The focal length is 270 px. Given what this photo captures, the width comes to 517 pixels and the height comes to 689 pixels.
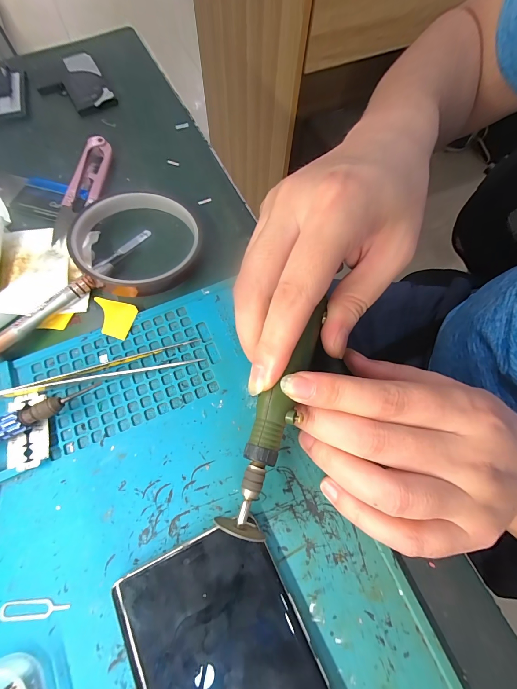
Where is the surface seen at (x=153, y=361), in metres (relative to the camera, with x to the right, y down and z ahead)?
(-0.067, 0.013, 0.166)

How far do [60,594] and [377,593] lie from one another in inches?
6.09

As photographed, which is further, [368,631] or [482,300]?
[482,300]

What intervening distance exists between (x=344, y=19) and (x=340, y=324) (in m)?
0.619

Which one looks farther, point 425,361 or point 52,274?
point 425,361

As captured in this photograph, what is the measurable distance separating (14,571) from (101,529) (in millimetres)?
45

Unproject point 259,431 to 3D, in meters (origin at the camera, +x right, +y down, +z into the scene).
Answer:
(0.000, 0.044, 0.126)

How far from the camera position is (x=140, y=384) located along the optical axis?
0.523 feet

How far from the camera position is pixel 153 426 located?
0.491 feet

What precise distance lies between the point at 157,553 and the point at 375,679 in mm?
115

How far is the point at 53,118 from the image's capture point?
0.252 m

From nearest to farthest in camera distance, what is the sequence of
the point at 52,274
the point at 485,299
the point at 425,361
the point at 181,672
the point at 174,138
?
the point at 181,672 < the point at 52,274 < the point at 174,138 < the point at 485,299 < the point at 425,361

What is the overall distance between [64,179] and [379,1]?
596 millimetres

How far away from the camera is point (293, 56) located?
1.898 ft

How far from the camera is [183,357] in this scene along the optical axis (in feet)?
0.551

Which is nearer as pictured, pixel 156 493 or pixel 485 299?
pixel 156 493

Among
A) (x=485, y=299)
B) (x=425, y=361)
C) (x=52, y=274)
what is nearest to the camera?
(x=52, y=274)

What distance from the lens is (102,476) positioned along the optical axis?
138 mm

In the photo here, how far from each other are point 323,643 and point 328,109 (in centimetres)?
153.9

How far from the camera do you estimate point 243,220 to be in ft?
0.706

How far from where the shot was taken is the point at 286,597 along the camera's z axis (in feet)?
0.380

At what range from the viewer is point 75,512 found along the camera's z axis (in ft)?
0.426

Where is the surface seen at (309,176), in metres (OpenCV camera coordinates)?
(0.022, -0.074, 0.132)
